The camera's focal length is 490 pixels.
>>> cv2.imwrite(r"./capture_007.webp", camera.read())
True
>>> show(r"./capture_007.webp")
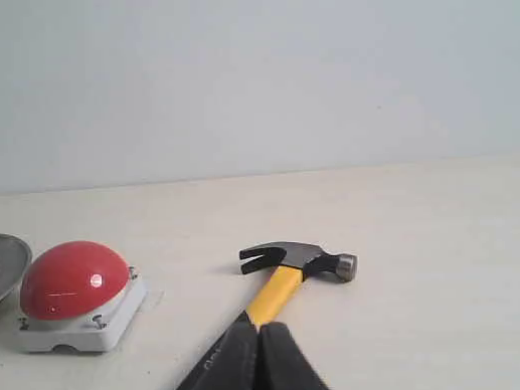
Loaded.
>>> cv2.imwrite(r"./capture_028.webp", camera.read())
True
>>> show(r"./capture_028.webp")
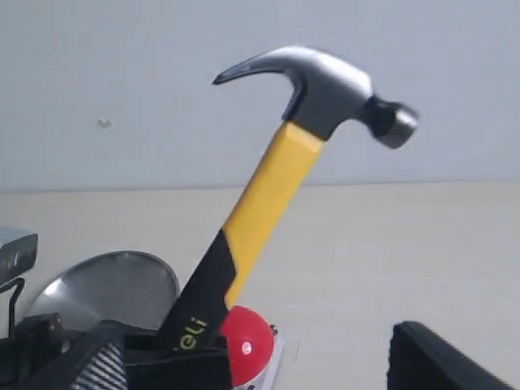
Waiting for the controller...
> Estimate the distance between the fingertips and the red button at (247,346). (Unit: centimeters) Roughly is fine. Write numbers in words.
Thirty-seven centimetres.
